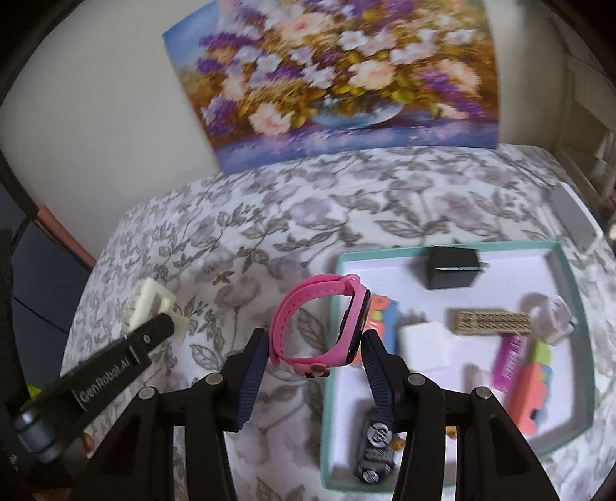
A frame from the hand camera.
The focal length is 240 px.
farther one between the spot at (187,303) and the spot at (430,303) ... the spot at (187,303)
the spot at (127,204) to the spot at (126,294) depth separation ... 10 inches
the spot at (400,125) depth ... 13 inches
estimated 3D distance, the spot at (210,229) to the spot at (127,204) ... 22 inches
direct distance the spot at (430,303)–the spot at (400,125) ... 13 inches
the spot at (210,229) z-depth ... 15 inches
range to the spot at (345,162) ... 15 inches
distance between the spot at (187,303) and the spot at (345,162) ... 14 inches
